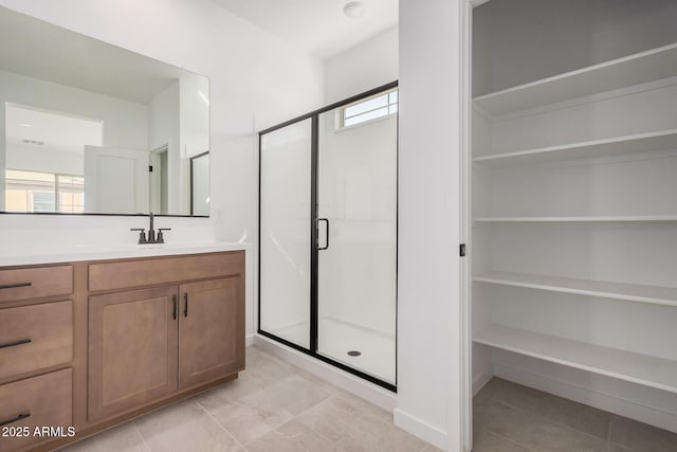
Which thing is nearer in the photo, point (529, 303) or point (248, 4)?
point (529, 303)

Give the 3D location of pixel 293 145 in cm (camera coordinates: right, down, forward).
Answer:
(-36, -65, 269)

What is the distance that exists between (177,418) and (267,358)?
875 millimetres

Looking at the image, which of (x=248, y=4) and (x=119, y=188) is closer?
(x=119, y=188)

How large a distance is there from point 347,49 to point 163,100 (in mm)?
1876

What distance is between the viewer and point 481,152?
219cm

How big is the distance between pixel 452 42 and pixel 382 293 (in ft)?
5.05

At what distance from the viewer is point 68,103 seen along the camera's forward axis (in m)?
2.04

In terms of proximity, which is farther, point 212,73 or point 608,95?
point 212,73

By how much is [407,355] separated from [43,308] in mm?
1683

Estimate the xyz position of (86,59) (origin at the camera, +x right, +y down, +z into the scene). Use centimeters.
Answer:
(-157, -103, 207)

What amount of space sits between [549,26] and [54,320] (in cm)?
318

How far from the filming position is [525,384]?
2205 mm

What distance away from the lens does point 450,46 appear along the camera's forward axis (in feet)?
5.07

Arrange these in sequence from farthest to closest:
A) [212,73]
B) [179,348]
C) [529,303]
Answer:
[212,73] → [529,303] → [179,348]

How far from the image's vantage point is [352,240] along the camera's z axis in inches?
93.8

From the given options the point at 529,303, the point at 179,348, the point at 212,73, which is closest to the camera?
the point at 179,348

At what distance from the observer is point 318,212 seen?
2.47m

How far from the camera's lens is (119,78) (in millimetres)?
2195

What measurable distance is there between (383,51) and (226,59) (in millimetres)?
1402

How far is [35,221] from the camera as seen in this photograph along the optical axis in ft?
6.13

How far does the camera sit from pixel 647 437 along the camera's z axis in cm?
166

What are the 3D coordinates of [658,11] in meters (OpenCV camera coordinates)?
(1.69, -1.14, 1.76)
